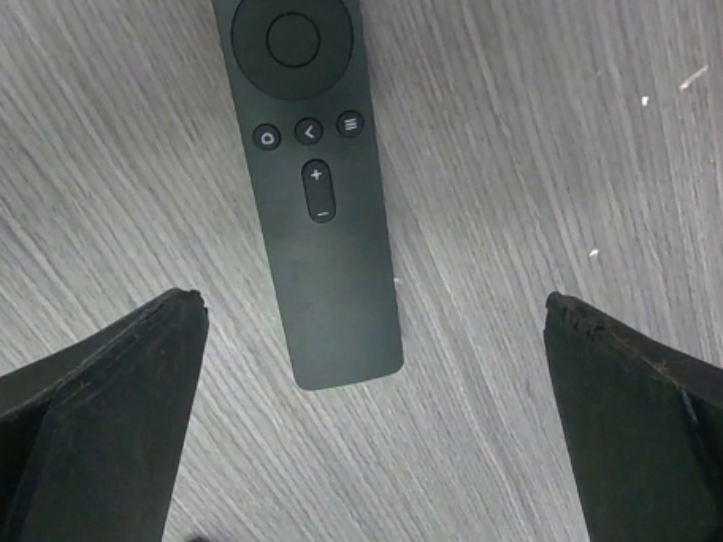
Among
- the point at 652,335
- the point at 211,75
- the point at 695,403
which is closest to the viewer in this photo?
the point at 695,403

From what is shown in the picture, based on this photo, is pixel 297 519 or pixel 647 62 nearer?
pixel 647 62

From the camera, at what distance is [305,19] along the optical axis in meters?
0.161

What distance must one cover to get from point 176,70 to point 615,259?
0.532 ft

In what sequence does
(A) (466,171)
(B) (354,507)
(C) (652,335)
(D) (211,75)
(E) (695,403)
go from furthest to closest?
(B) (354,507) > (C) (652,335) > (A) (466,171) > (D) (211,75) > (E) (695,403)

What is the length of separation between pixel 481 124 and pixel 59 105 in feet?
0.408

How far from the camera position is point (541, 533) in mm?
287

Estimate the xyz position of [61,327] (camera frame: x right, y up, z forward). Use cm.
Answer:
(-9.8, -1.8, 20.7)

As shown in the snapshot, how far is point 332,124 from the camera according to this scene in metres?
0.175

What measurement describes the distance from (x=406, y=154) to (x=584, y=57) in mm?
63

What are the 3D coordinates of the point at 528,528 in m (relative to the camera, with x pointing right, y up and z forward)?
(0.076, -0.116, 0.284)

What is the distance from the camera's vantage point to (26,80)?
6.75 inches

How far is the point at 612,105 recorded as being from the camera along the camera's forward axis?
0.644 ft

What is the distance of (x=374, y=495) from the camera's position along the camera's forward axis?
26.1 centimetres

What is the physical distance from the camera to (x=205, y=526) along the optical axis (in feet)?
0.840

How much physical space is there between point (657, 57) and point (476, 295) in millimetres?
99

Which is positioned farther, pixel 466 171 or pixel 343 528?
pixel 343 528

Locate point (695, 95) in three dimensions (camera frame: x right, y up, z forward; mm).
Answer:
(111, 58, 198)

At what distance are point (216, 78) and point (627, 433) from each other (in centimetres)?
14.0

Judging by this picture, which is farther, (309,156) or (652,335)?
(652,335)

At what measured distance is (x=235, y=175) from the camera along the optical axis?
191 millimetres

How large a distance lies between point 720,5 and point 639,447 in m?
0.158

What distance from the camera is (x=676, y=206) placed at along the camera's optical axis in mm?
217
